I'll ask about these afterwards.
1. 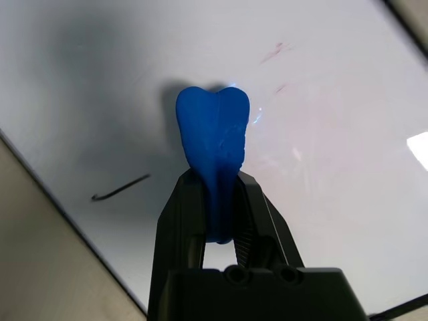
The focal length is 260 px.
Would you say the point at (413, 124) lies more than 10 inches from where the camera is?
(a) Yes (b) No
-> b
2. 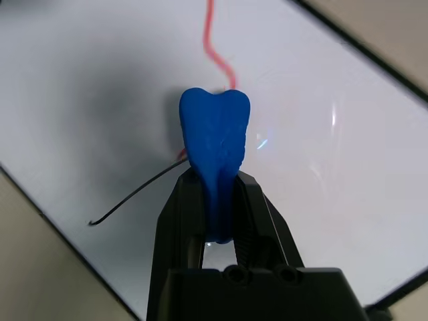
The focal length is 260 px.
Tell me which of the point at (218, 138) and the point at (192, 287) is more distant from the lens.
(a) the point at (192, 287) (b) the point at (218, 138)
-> b
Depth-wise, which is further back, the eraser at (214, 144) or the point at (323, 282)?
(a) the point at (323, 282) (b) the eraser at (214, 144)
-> b
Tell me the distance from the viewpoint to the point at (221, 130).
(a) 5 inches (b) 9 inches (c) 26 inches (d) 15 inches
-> a
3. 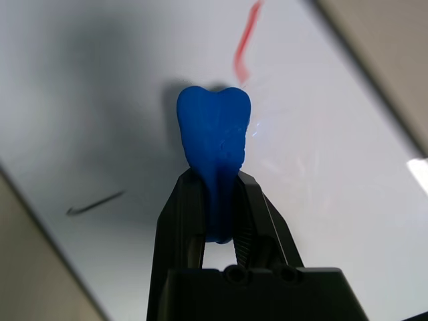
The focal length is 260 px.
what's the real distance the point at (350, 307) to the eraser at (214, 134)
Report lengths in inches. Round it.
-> 3 inches
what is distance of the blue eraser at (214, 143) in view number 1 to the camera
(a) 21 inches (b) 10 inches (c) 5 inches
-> c
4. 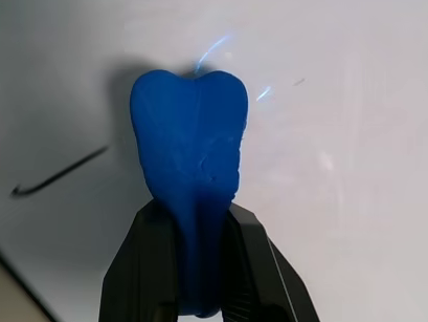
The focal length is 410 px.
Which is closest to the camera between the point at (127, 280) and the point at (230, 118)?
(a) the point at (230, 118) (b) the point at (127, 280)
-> b
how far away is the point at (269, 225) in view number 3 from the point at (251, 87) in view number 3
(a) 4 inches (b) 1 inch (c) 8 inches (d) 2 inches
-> a
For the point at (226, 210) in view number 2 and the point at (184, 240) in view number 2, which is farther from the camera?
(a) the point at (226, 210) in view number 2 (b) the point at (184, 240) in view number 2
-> a
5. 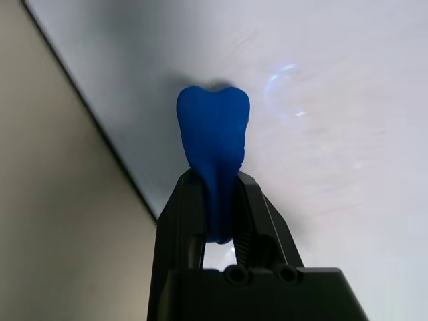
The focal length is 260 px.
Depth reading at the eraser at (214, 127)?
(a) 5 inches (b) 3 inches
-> a
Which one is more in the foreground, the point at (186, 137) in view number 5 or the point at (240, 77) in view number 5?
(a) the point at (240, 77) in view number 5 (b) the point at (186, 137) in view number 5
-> b
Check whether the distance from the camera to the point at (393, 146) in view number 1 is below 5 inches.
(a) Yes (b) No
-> b
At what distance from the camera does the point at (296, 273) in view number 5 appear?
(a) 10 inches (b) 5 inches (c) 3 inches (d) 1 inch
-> c
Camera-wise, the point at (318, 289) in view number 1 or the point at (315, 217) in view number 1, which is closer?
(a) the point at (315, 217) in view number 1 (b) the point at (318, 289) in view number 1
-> b
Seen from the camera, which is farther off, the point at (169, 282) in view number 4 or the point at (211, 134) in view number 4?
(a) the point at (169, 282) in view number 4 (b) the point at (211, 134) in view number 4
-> b
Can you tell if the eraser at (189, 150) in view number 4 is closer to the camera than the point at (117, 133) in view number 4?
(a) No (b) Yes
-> b
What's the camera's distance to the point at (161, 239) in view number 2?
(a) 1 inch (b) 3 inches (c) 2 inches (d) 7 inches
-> b
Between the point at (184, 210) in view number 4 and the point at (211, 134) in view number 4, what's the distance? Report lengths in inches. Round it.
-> 1 inch
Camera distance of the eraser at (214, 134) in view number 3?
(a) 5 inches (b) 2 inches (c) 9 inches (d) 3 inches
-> a
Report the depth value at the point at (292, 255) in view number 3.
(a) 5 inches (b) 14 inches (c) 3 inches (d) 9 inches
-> c
